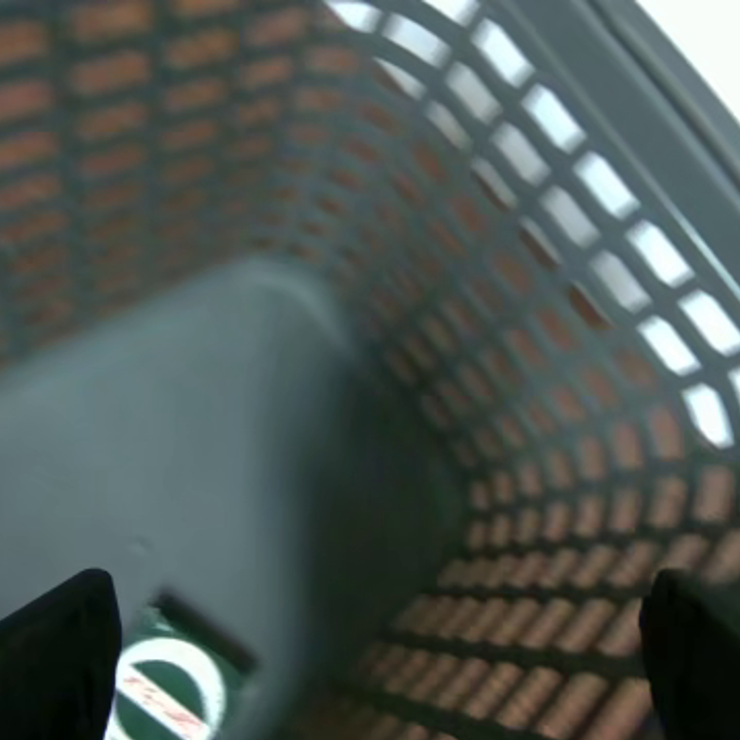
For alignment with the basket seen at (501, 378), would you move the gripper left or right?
right
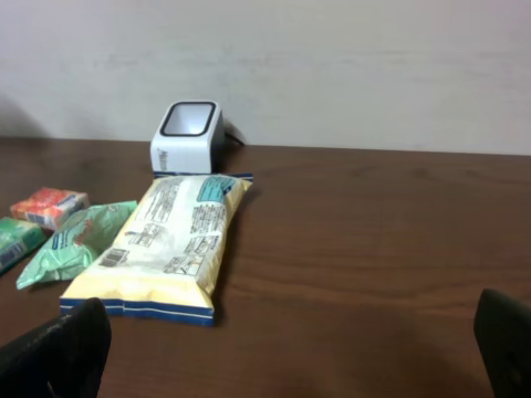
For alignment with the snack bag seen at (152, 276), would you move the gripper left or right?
left
